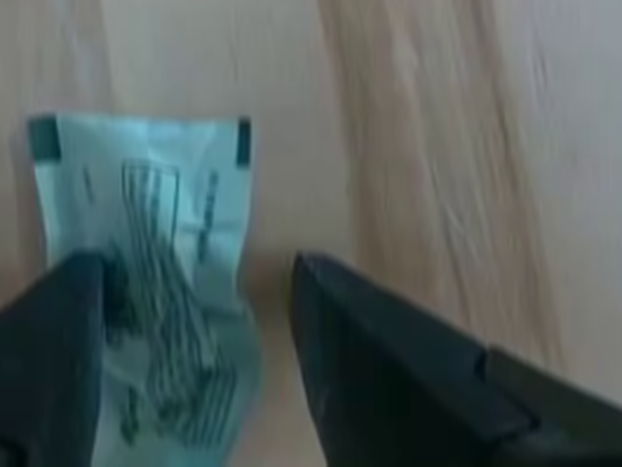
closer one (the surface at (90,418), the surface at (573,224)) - the surface at (90,418)
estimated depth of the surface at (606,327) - 0.12 m
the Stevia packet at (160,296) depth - 0.10 m
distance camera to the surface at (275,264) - 0.11 m
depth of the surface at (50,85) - 0.10 m
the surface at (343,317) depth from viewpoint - 0.09 m
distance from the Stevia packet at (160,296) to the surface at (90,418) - 0.02 m
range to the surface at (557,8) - 0.11 m
